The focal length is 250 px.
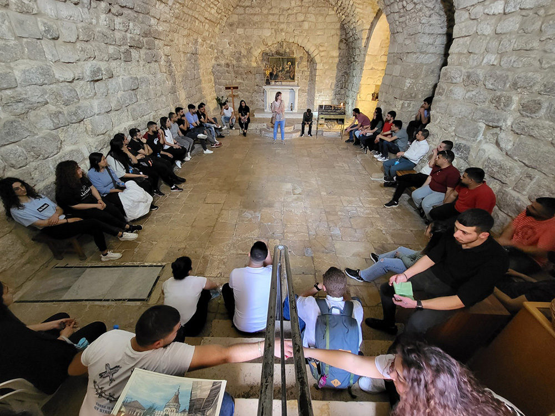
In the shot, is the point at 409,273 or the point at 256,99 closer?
the point at 409,273

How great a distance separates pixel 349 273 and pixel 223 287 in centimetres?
148

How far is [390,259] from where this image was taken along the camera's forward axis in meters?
2.61

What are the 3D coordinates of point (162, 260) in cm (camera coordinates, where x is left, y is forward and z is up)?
(147, 313, -67)

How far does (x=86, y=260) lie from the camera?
3.10 m

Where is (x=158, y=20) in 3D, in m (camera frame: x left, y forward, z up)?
(2.71, 5.59, 4.28)

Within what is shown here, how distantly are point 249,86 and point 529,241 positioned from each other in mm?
10894

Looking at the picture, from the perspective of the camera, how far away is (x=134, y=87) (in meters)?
4.91

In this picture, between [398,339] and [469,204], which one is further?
[469,204]

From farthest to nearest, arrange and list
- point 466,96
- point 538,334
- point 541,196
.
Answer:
point 466,96
point 541,196
point 538,334

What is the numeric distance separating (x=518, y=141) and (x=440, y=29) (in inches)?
151

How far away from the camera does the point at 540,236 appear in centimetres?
225

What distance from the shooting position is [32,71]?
2.84 m

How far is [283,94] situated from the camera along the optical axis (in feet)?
29.4

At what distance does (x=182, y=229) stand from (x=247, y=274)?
206cm

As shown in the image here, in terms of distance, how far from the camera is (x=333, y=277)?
1.72 metres

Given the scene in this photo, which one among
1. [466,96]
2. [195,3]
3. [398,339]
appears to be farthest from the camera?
[195,3]

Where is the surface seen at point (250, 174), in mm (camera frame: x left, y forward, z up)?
(600, 5469, 749)

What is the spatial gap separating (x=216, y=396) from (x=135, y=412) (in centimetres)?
33

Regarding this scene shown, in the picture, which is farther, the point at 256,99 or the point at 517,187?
the point at 256,99

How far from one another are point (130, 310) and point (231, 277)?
1.21 metres

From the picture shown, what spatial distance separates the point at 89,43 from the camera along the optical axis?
3764mm

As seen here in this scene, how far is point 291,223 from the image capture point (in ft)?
12.7
